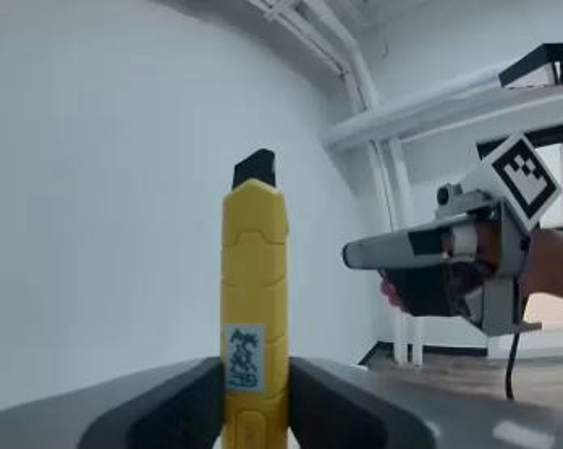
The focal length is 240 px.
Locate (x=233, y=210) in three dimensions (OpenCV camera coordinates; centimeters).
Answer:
(-2.0, -0.6, 10.1)

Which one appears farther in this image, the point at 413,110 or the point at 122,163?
the point at 413,110

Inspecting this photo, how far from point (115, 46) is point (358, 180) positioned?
177.3 cm

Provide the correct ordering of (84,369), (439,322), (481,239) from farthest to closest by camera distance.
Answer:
(439,322) → (84,369) → (481,239)

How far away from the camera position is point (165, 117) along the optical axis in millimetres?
829

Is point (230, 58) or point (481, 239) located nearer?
point (481, 239)

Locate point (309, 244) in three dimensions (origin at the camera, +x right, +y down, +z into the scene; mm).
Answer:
(157, 111, 1344)

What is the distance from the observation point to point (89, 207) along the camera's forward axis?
578mm

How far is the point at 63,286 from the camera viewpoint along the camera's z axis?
1.566ft

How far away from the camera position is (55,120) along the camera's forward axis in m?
0.528

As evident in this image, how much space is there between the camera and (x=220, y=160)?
990 mm

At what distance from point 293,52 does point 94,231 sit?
6.161ft

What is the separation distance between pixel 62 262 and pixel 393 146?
6.074ft

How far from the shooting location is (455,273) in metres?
0.186

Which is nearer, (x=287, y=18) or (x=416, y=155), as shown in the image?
(x=287, y=18)

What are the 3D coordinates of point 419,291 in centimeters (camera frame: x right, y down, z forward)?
(12.5, 5.8, 20.1)

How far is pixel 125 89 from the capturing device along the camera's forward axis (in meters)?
0.720

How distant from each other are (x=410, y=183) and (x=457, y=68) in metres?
0.873

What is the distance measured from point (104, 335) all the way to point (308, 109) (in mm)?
1713

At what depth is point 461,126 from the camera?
56.25 inches

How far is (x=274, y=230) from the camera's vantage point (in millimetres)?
98

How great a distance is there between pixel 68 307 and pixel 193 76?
1013mm

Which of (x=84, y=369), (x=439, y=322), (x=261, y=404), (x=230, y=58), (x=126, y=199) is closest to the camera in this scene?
(x=261, y=404)
